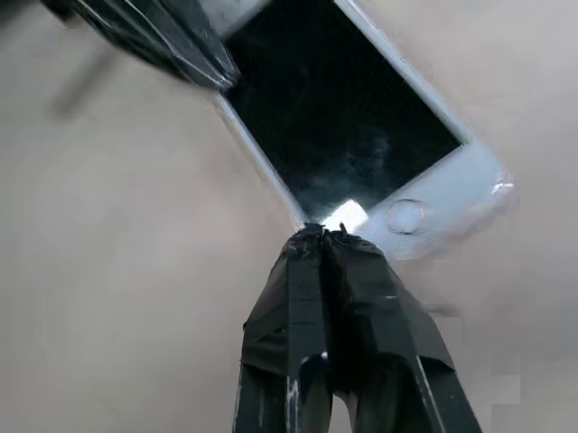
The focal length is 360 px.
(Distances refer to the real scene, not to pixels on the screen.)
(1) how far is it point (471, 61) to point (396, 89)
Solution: Approx. 2.6 cm.
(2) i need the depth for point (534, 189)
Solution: Approx. 10.5 cm.
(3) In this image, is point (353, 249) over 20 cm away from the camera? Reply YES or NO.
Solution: NO.
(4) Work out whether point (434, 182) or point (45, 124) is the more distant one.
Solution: Point (45, 124).
